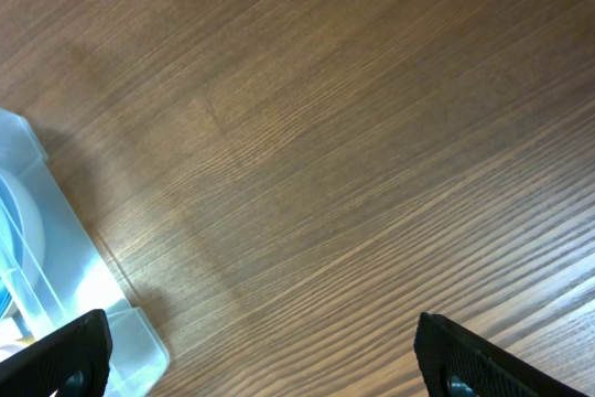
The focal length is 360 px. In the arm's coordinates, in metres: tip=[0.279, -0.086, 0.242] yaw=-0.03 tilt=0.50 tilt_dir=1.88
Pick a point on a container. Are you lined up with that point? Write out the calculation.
Container: pixel (61, 285)
Spot straight below the gripper: (320, 244)
Error right in the picture: about -0.214 m
Error up in the picture: about -0.033 m
Picture right, in the arm's axes = (cos(yaw), sin(yaw)) = (cos(-0.03), sin(-0.03)) = (1.000, -0.030)
Picture up, in the arm's axes = (-sin(yaw), cos(yaw)) = (0.030, 1.000)
Move = error right * picture right + error up * picture up = -0.214 * (1.000, -0.030) + (-0.033) * (0.030, 1.000) = (-0.215, -0.027) m
New position = tip + move = (0.279, -0.086) + (-0.215, -0.027) = (0.064, -0.113) m
Length of the move = sqrt((-0.215)^2 + (-0.027)^2) = 0.217 m
Lined up (within 0.02 m)? 0.217 >= 0.02, so no
